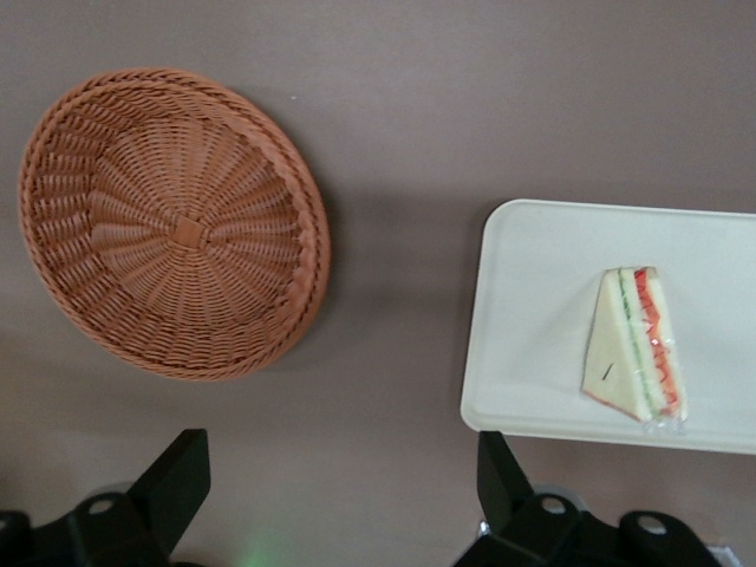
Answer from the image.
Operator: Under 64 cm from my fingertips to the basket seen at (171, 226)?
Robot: Yep
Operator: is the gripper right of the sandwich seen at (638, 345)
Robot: Nope
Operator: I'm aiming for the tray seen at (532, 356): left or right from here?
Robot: Right
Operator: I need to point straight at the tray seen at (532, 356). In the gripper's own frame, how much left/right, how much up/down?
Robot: Right 6.9 in; down 2.9 in
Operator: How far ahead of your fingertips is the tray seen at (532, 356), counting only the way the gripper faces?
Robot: 12.6 in
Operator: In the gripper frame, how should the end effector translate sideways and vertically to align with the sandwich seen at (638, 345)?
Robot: Right 9.7 in; down 1.6 in
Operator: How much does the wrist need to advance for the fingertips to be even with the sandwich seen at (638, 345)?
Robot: 9.6 in
